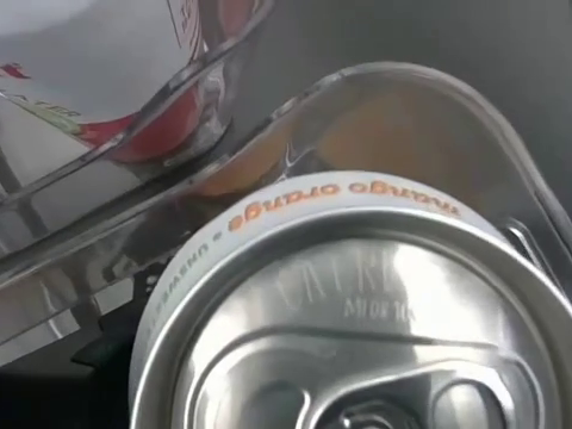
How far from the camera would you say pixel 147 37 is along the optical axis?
0.270ft

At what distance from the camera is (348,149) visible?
190 millimetres

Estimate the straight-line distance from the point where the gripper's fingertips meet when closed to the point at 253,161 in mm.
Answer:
89

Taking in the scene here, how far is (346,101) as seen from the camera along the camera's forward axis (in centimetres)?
19.3

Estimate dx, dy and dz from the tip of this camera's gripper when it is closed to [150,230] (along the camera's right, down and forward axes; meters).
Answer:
(-0.071, -0.012, 0.065)

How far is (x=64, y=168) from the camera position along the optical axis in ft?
0.570

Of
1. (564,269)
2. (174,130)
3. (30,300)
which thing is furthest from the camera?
(564,269)

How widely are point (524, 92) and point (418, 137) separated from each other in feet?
0.227

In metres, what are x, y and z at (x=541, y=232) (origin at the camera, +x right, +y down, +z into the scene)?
(0.136, 0.010, 0.206)

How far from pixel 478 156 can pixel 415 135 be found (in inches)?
1.47

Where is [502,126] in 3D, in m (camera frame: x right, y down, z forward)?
(0.116, -0.047, 0.208)

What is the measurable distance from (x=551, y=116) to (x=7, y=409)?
0.257 m

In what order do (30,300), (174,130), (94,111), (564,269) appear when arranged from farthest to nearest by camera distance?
1. (564,269)
2. (30,300)
3. (174,130)
4. (94,111)

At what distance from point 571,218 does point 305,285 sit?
21.5 cm

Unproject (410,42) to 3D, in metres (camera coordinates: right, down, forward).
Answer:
(0.066, -0.091, 0.204)

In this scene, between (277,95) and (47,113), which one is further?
(277,95)

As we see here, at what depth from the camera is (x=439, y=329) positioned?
56 mm

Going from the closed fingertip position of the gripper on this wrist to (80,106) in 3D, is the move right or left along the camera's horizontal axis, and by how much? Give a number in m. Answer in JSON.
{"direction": "left", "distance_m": 0.060}

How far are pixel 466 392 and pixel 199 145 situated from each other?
14.8 centimetres

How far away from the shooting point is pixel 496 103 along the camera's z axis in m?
0.209

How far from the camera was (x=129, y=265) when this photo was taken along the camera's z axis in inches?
6.79

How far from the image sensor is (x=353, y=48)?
0.649 ft

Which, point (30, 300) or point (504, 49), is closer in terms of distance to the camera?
point (30, 300)

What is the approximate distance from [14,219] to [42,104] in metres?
0.102

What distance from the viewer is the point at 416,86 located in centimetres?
20.2

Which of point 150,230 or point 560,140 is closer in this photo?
point 150,230

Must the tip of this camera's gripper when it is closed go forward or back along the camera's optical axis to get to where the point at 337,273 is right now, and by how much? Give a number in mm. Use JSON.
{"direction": "back", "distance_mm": 52}
